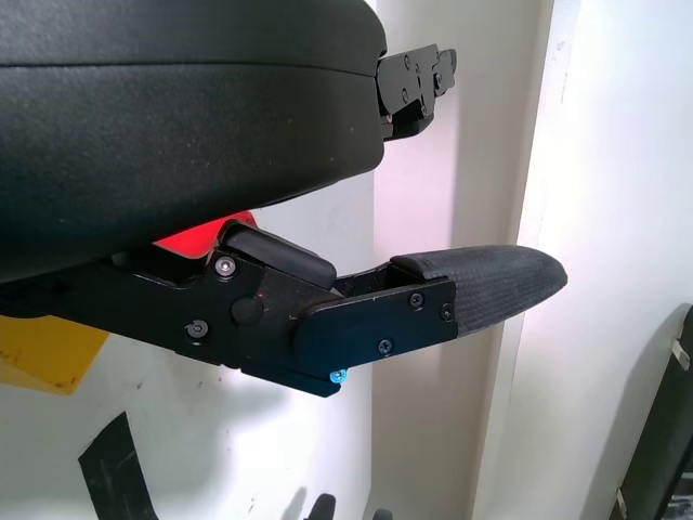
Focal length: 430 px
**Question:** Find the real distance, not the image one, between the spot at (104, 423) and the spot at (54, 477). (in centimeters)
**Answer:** 2.9 cm

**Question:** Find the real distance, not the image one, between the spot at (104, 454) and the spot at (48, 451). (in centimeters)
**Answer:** 3.4 cm

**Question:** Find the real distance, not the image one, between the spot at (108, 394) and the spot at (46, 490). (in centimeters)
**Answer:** 4.3 cm

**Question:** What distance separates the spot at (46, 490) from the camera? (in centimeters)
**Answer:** 17.8 cm

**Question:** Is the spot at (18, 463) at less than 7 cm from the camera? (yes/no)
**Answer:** No

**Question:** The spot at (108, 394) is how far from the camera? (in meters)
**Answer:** 0.206 m

